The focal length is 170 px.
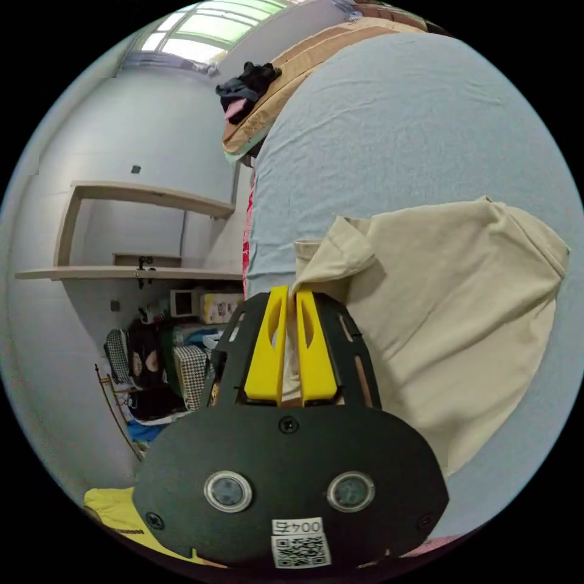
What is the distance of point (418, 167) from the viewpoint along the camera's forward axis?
0.15 metres

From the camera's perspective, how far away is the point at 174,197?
1698mm

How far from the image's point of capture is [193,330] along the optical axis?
4.058 ft

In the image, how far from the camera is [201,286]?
142.7cm

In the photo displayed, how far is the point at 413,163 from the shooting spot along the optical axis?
156 millimetres

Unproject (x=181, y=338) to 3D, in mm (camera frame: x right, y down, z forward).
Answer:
(-896, 330, 1166)

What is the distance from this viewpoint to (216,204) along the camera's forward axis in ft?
6.79

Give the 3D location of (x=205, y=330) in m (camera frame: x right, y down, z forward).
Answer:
(-0.733, 0.279, 1.298)

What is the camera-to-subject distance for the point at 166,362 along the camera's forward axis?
112.2cm

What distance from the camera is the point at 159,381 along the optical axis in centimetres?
105.8

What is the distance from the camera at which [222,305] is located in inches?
59.29
